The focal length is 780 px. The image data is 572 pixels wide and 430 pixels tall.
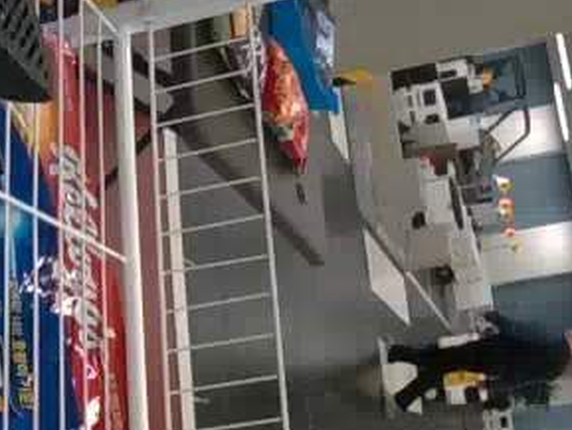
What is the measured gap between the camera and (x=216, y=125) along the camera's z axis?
130.1cm

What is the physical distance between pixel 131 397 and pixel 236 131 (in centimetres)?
90.6

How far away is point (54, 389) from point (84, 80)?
0.203m

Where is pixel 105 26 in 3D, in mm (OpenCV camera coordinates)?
(-126, -132, 586)

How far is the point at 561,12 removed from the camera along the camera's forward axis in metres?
2.310

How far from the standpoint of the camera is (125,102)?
55.8 cm

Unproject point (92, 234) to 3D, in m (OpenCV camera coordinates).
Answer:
(-0.121, 0.014, 0.508)

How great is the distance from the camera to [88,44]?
579 mm

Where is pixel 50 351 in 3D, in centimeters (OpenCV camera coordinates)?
(-13.6, 8.1, 46.4)

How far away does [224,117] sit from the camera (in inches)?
52.27

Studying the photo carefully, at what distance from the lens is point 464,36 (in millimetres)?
2427

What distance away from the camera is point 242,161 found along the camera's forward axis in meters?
1.360

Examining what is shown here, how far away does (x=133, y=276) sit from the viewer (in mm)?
518

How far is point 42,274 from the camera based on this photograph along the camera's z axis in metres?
0.472
